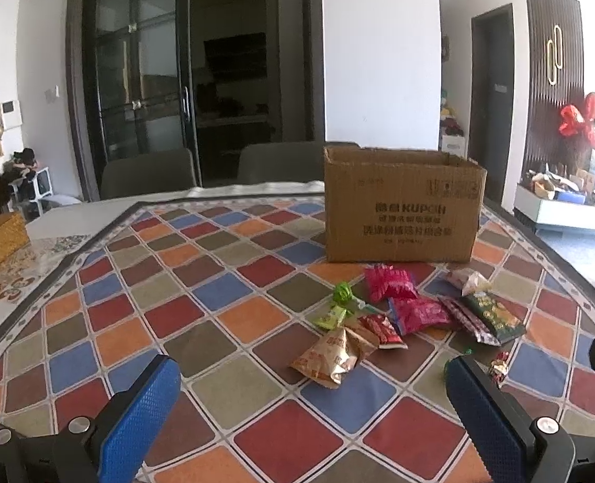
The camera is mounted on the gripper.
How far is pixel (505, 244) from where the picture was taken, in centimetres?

51.4 cm.

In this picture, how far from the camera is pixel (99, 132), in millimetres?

1696 mm.

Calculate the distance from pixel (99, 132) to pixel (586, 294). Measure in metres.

2.321 m.

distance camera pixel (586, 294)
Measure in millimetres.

350 mm.

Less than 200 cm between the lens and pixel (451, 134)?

No.

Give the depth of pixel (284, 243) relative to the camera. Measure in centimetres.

55.0 cm.

